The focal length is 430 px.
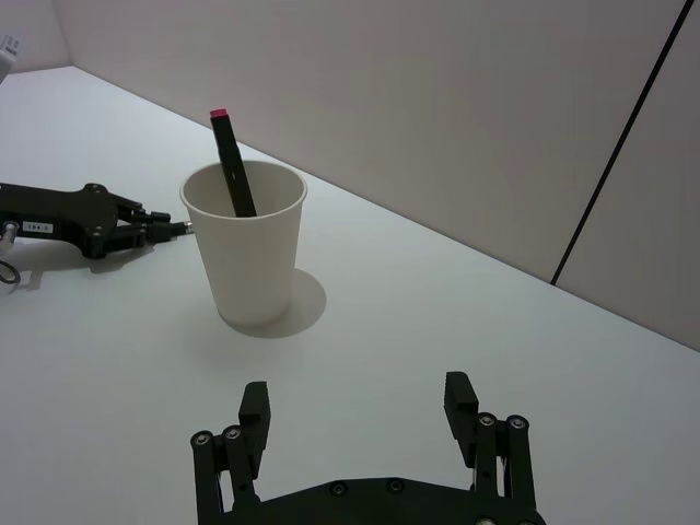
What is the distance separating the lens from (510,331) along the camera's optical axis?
389mm

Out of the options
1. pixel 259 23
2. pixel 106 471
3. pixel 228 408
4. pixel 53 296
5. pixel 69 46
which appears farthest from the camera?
pixel 69 46

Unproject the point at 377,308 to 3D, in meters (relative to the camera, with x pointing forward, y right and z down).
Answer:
(0.398, 0.029, 0.043)

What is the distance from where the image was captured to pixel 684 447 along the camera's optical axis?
31.1cm

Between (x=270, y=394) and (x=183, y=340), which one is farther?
(x=183, y=340)

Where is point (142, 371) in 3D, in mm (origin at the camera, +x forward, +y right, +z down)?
(326, -155, 83)

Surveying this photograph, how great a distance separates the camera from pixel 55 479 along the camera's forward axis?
263 mm

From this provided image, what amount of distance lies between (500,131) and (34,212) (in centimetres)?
42.3

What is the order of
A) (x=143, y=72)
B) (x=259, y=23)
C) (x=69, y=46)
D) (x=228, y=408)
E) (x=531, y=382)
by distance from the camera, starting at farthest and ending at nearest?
(x=69, y=46) → (x=143, y=72) → (x=259, y=23) → (x=531, y=382) → (x=228, y=408)

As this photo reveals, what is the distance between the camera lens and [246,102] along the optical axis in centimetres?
61.0

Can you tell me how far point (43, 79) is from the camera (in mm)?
832

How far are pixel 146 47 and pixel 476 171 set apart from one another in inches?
23.50

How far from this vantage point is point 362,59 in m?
0.455

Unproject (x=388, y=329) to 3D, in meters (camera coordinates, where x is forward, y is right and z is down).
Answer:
(0.379, 0.037, 0.059)

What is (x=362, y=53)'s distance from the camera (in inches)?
17.77

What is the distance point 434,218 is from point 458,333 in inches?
6.36

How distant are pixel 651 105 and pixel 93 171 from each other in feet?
2.013

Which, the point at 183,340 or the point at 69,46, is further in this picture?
the point at 69,46

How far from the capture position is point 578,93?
0.343 m

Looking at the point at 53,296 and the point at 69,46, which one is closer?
the point at 53,296

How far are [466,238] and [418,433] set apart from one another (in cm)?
24.6

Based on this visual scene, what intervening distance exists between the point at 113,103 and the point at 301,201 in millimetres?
634

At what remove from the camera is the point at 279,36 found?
20.24 inches
